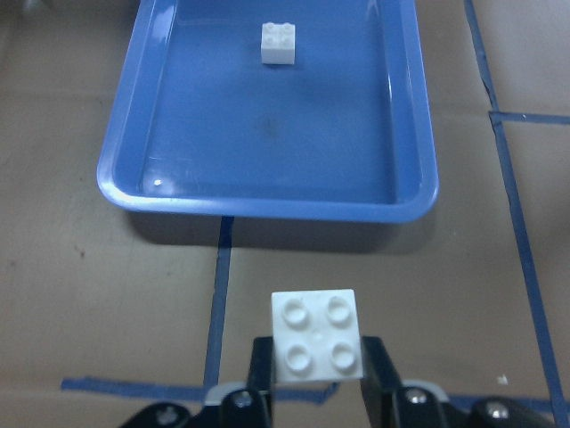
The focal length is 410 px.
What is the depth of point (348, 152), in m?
0.36
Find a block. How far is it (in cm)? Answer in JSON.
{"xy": [315, 323], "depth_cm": 14.6}
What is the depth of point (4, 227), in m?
0.33
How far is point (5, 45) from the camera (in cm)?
41.2
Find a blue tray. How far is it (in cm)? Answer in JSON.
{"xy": [218, 133], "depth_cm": 36.9}
